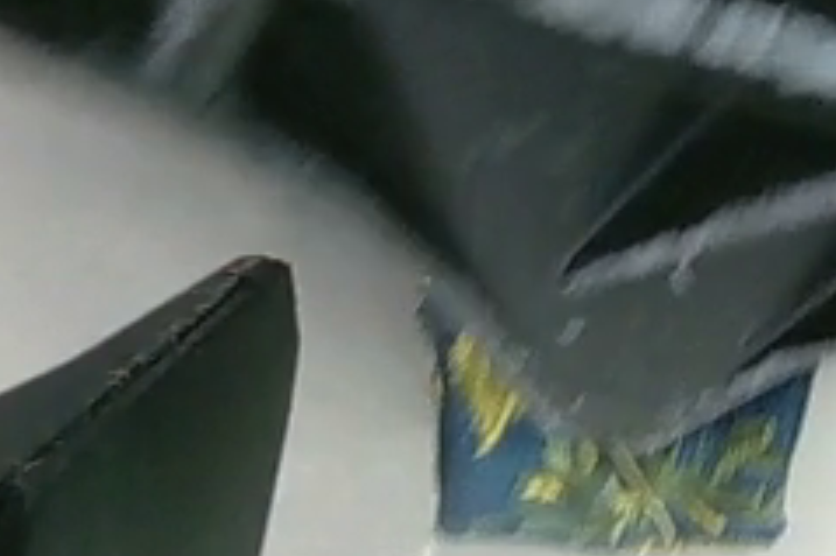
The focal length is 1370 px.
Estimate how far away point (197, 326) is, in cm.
12.1
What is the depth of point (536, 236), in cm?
10.2
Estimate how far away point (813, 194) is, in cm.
9.3
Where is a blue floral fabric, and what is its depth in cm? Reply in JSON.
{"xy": [519, 480], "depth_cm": 15.2}
